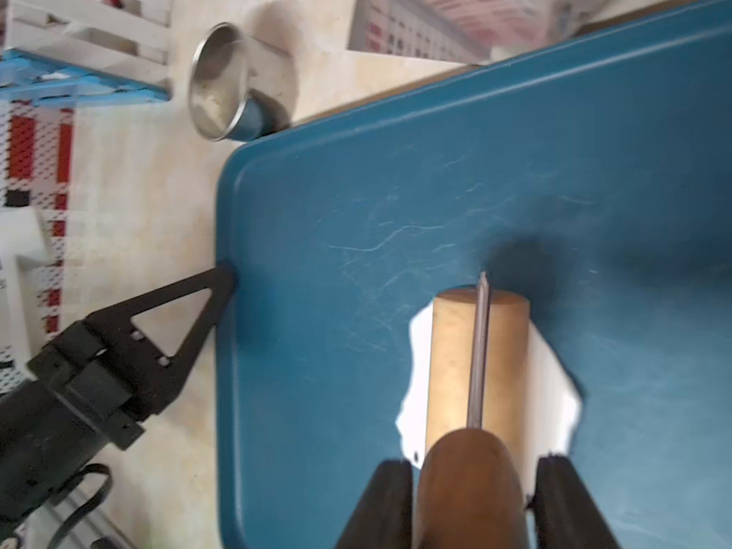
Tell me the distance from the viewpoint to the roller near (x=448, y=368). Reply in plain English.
Its depth is about 16.0 cm.
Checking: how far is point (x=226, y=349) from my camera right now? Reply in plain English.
Its depth is about 33.6 cm.
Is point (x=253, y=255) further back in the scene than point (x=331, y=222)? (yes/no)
yes
